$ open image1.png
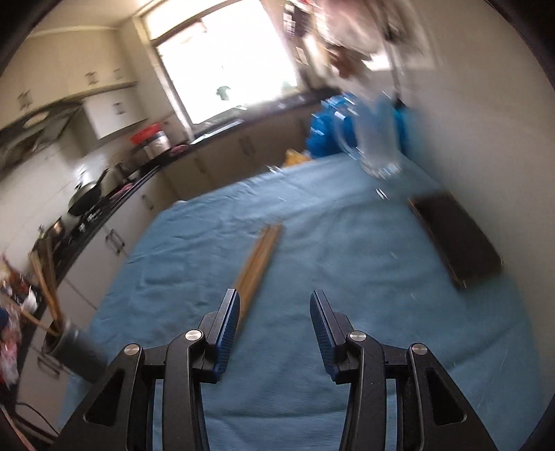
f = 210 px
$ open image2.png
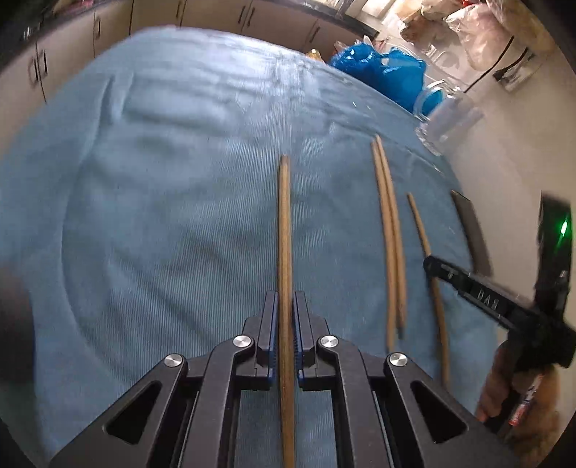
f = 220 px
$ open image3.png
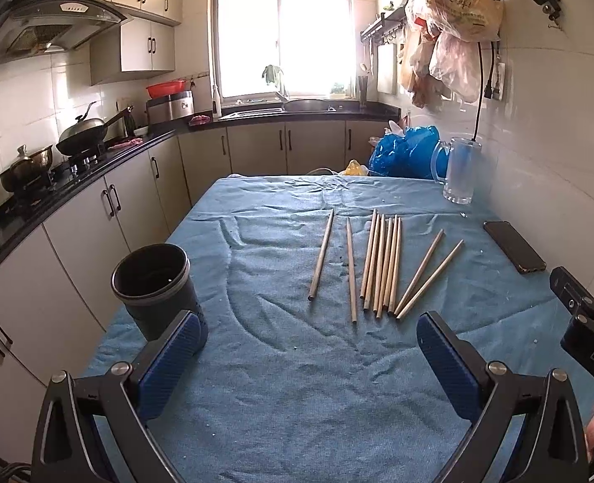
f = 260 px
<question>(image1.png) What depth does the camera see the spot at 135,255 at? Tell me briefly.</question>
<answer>18.0 inches, roughly.</answer>
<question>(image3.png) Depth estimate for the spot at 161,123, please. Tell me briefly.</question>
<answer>Approximately 55.1 inches.</answer>
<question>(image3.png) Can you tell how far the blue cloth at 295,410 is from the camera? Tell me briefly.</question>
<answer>Somewhere near 7.5 inches.</answer>
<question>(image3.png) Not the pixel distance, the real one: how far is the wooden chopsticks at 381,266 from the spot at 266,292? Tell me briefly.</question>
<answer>About 6.4 inches, straight-line.</answer>
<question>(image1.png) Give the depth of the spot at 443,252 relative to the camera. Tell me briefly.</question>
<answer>Around 7.3 inches.</answer>
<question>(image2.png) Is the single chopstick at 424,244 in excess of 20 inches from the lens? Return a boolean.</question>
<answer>false</answer>
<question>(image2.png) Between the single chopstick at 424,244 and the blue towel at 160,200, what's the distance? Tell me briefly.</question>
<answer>9.8 inches or so.</answer>
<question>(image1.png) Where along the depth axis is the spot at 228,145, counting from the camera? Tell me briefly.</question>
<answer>52.9 inches, roughly.</answer>
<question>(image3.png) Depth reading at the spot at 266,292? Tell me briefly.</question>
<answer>Roughly 12.6 inches.</answer>
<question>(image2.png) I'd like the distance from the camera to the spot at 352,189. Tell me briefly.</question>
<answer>Maybe 7.8 inches.</answer>
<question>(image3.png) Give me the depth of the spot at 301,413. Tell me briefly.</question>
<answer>7.4 inches from the camera.</answer>
